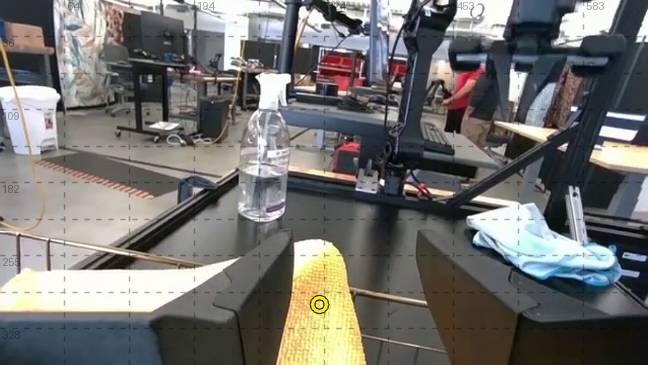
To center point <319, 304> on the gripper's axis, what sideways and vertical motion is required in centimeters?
1.3 centimeters to the left / 4.0 centimeters down.
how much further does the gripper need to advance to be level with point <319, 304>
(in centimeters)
1.7 centimeters.
